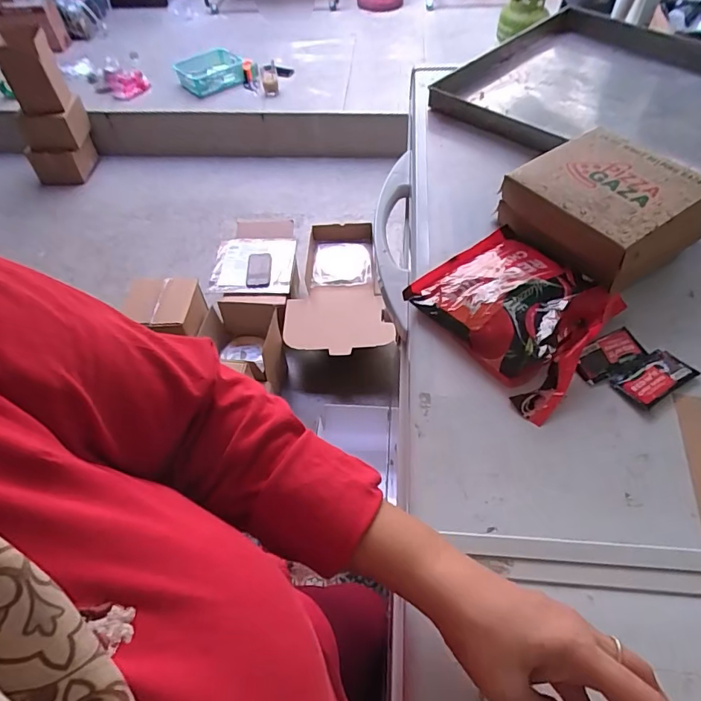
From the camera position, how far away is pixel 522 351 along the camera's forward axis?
0.415 metres

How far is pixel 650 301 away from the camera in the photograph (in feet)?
1.572

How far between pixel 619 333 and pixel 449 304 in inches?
6.33

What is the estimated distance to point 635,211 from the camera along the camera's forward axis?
1.506 ft

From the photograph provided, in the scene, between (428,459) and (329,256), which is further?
(329,256)

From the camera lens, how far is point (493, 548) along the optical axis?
34.5cm

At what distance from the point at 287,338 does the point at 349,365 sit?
218 mm

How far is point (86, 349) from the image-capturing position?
234mm

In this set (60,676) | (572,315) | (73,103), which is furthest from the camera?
(73,103)

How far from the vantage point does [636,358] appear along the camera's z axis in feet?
1.427

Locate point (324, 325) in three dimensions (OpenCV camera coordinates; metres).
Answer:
(-0.083, -0.081, 1.534)

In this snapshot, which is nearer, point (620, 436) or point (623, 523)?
point (623, 523)

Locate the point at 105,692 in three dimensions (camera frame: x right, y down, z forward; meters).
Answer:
(-0.071, 0.098, 0.136)

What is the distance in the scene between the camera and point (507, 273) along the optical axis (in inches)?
18.69

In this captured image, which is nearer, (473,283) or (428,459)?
(428,459)

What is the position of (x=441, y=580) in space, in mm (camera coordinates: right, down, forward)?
(51, 130, 267)

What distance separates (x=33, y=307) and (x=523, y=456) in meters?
0.350

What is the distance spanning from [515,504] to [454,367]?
131 mm

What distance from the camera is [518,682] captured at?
23.7 cm

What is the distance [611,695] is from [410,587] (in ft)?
0.357

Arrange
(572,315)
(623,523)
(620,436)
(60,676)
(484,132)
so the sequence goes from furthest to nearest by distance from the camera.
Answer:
(484,132), (572,315), (620,436), (623,523), (60,676)

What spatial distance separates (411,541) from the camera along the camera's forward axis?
0.284 metres

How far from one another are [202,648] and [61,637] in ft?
0.192
